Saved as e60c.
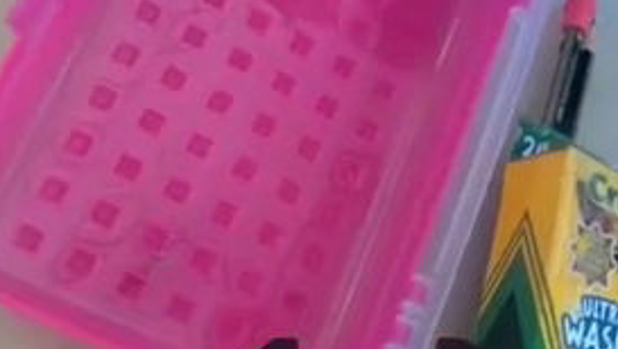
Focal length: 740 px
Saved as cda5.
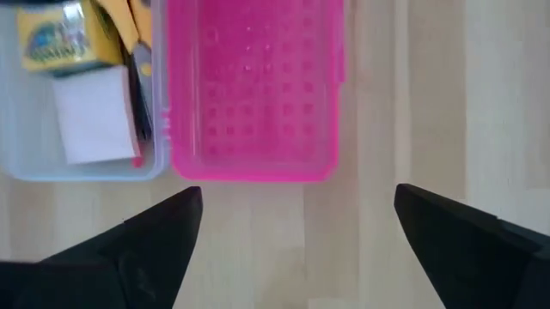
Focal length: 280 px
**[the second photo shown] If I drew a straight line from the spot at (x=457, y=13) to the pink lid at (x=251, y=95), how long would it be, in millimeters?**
~191 millimetres

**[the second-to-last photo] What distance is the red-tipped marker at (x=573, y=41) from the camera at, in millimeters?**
~293 millimetres

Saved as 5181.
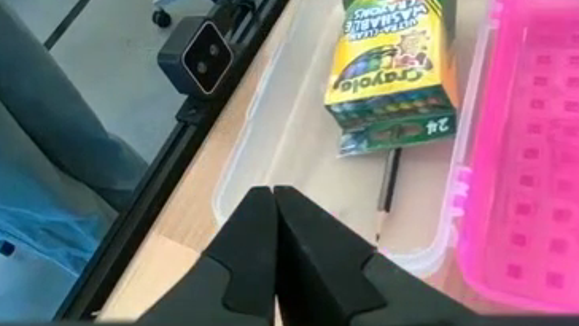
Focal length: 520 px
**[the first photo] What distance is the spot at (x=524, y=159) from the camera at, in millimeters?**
~254 millimetres

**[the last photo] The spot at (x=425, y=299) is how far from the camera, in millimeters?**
~65 millimetres

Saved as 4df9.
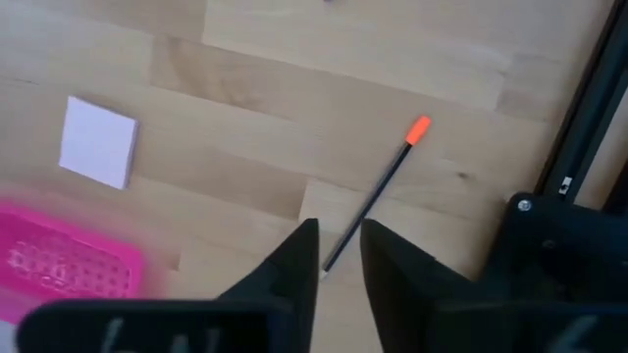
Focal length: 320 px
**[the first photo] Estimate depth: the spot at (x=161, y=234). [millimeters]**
~233 millimetres

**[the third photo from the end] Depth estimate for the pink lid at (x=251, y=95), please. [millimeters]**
~236 millimetres

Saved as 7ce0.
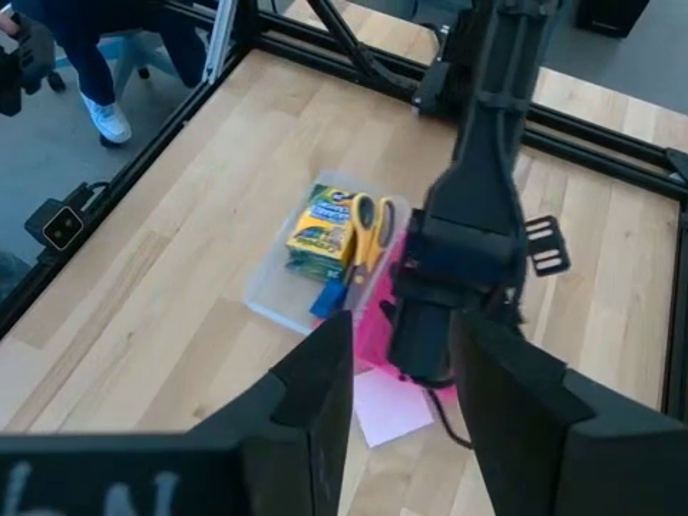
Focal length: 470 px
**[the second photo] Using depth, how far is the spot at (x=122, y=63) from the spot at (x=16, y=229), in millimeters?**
~189 millimetres

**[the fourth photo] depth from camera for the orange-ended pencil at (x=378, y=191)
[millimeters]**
~284 millimetres

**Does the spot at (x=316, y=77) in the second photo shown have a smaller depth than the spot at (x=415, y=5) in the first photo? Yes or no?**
yes

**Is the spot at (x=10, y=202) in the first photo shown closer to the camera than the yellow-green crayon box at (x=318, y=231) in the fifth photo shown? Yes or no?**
yes

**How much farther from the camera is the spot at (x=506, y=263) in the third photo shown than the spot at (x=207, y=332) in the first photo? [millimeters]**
43 millimetres

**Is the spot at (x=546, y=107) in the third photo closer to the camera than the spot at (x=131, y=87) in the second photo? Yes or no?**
no

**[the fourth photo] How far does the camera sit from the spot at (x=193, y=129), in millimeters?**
~302 millimetres

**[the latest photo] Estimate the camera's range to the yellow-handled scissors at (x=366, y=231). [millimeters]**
~568 millimetres

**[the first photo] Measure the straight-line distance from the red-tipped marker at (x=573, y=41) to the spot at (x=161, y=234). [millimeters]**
~176 millimetres

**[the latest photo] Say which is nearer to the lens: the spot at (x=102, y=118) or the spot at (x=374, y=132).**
the spot at (x=374, y=132)

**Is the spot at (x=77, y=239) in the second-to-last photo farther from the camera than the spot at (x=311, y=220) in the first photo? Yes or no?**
yes

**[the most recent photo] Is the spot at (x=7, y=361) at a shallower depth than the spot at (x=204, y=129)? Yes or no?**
yes

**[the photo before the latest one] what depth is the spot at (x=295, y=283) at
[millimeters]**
~61 millimetres

